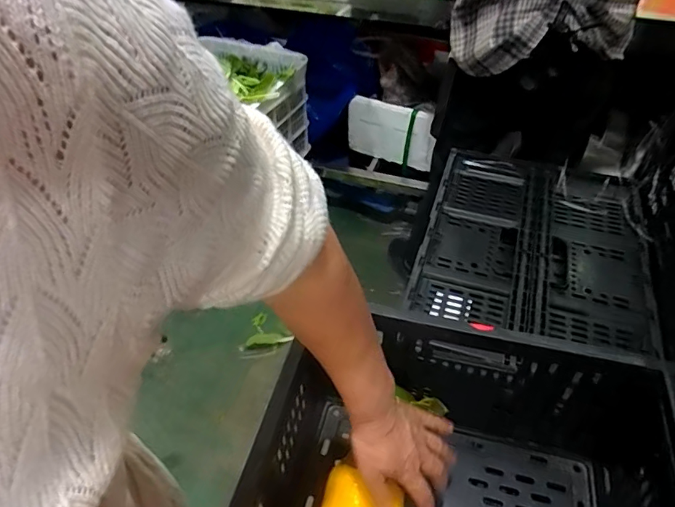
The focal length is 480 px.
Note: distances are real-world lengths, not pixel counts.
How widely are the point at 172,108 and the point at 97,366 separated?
102 millimetres

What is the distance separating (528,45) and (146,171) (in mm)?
954

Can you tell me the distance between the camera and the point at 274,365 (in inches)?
56.03

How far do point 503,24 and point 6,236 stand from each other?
3.293 feet

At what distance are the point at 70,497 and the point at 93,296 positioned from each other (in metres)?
0.077

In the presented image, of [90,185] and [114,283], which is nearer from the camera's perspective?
[90,185]

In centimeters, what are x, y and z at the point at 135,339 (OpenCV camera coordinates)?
(-8.5, 3.6, 20.4)

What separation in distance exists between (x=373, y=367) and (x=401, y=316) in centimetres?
10.8

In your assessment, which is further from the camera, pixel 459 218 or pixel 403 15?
pixel 403 15

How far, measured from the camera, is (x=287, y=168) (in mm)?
276

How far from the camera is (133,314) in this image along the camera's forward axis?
19.5 cm

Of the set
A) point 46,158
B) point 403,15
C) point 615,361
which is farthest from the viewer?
point 403,15

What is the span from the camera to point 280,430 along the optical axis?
1.595 feet

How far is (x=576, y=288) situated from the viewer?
2.717ft

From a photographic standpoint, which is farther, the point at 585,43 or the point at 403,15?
the point at 403,15

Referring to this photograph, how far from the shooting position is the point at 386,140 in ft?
5.490

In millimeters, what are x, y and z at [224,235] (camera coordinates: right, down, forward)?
(-55, -9, 236)

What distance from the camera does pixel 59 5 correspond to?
0.126 meters

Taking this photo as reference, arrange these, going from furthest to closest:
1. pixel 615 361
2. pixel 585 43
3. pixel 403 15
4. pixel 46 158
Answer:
pixel 403 15 → pixel 585 43 → pixel 615 361 → pixel 46 158

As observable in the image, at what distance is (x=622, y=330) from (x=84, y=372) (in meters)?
0.795

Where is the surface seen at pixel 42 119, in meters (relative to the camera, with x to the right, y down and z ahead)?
(-0.080, -0.036, 0.132)

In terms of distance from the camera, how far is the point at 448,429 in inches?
22.92

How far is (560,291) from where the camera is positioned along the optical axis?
0.817 m
